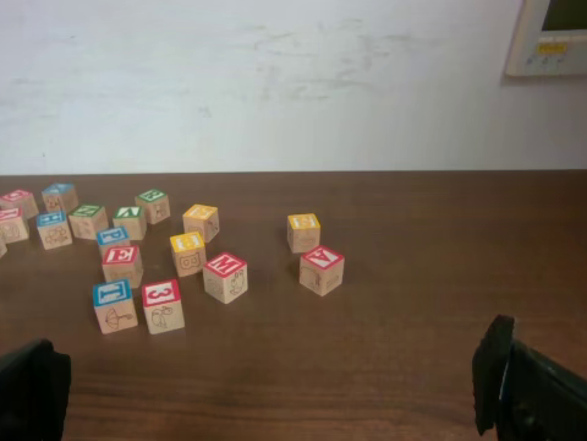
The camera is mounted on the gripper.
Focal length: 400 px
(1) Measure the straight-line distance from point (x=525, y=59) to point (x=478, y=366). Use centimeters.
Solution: Between point (x=525, y=59) and point (x=478, y=366), the distance is 59.5 cm.
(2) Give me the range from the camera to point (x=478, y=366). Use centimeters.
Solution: Point (x=478, y=366) has a depth from the camera of 9.7 cm.
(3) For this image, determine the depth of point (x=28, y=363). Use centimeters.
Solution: The z-distance from the camera to point (x=28, y=363) is 7.8 cm.
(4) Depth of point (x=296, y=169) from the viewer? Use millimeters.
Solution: The estimated depth of point (x=296, y=169) from the camera is 633 mm.
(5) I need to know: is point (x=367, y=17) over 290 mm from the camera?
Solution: yes
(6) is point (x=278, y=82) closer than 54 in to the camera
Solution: yes
